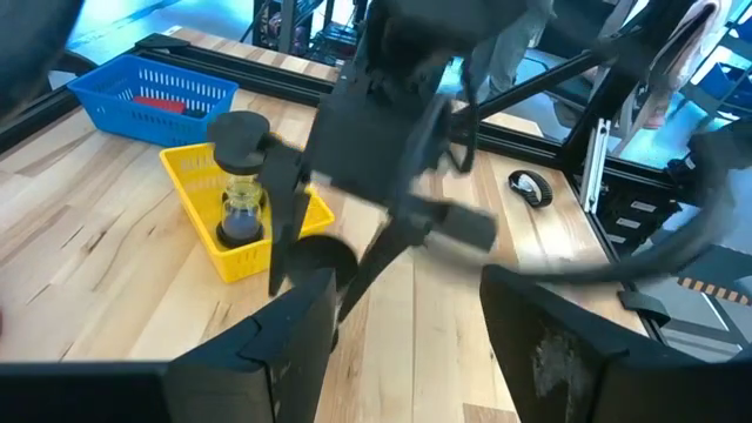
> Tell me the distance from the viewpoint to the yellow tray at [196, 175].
Depth: 394 millimeters.
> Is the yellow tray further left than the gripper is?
yes
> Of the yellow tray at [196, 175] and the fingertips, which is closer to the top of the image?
The yellow tray at [196, 175] is nearer the top of the image than the fingertips.
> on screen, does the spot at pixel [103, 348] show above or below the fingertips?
In the image, the spot at pixel [103, 348] is below the fingertips.
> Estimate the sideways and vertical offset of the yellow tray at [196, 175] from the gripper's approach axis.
Move the gripper 200 millimeters left and 41 millimeters down.
